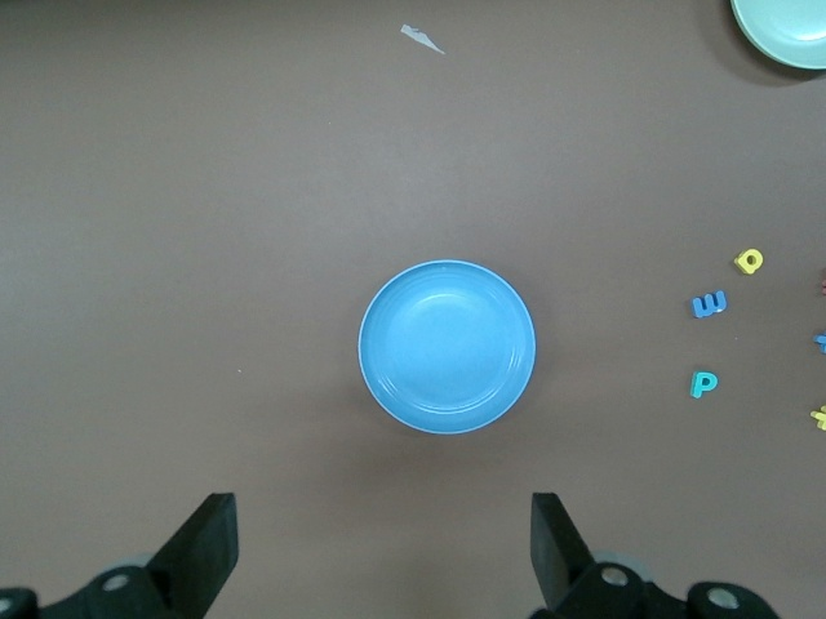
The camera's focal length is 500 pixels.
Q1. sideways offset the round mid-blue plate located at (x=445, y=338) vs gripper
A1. right: 4.3 cm

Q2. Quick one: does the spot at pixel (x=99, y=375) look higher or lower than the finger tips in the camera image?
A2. higher

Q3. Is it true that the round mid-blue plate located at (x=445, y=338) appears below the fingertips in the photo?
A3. no

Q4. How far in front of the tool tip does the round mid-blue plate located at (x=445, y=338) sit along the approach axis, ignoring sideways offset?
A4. 41.3 cm

